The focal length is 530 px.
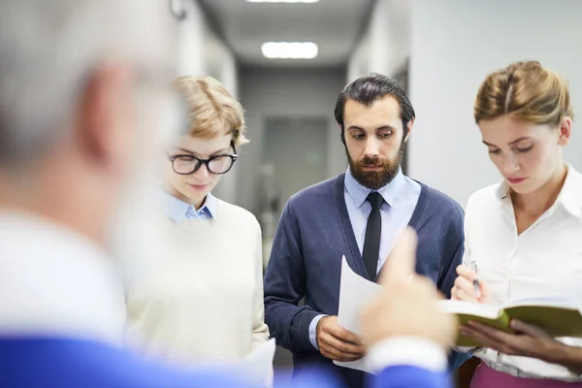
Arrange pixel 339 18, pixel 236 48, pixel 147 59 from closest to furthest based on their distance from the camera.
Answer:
pixel 147 59 < pixel 339 18 < pixel 236 48

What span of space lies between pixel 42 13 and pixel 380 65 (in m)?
3.74

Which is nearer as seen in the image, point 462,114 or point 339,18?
point 462,114

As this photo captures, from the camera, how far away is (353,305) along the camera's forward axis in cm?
127

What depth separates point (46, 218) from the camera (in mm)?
407

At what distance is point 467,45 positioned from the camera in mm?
2932

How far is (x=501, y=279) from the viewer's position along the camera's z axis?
4.51 feet

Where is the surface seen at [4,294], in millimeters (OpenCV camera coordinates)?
(-195, 68, 362)

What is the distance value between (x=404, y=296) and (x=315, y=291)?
101 centimetres

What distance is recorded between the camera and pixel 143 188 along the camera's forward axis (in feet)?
1.60

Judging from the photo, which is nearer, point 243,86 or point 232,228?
point 232,228

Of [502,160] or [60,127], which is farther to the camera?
[502,160]

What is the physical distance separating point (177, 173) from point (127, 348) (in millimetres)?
1068

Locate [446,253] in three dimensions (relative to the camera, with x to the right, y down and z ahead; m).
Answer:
(0.47, 0.18, 1.60)

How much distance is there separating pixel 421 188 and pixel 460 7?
5.51 ft

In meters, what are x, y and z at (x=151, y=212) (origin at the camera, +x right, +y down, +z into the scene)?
(-0.14, 0.02, 0.52)

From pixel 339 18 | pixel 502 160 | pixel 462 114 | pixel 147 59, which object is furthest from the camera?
pixel 339 18

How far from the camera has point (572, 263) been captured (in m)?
1.29

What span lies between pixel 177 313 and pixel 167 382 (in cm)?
99

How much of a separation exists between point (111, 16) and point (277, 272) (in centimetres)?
128

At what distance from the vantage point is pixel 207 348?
138cm

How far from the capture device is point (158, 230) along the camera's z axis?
0.56 m

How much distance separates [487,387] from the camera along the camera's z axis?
4.46 ft
